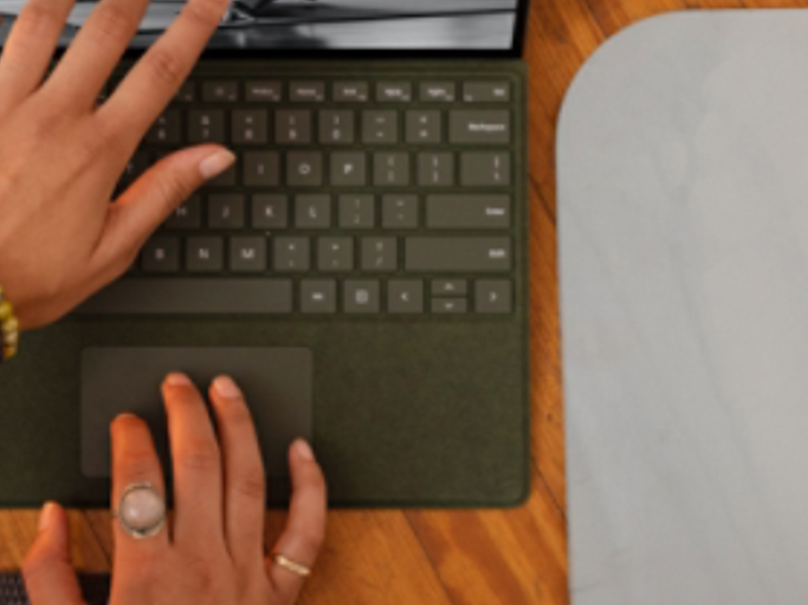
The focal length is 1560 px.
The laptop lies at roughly 702 mm from the camera.
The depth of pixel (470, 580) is 694 mm.
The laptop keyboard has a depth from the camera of 699 mm.
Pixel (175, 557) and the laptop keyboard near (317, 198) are 169 mm apart.
